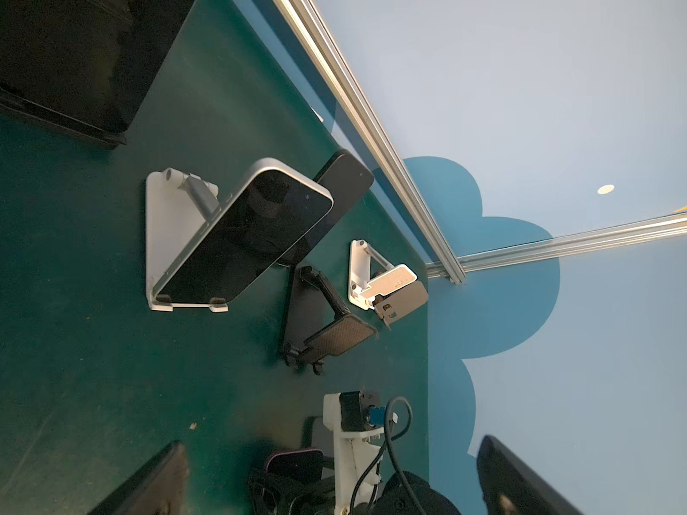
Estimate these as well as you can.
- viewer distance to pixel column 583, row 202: 62.9 cm
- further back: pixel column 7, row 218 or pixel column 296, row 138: pixel column 296, row 138
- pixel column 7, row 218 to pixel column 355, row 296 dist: 38.5 cm
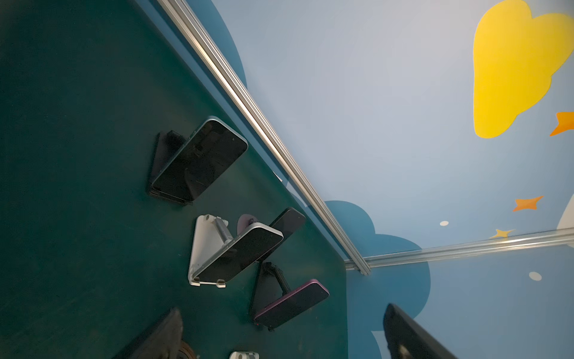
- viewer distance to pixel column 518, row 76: 37.6 cm
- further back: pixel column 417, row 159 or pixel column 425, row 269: pixel column 425, row 269
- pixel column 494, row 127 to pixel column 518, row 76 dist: 10.0 cm
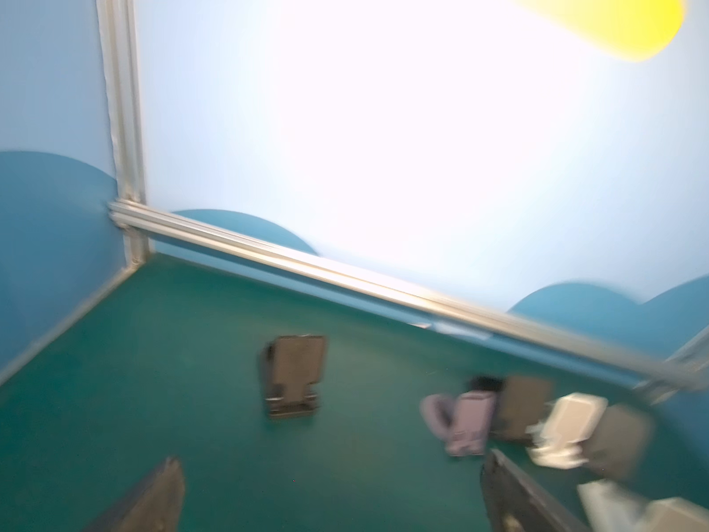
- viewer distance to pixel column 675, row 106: 49.1 cm
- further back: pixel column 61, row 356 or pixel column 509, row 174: pixel column 509, row 174
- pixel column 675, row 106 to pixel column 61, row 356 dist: 89.7 cm
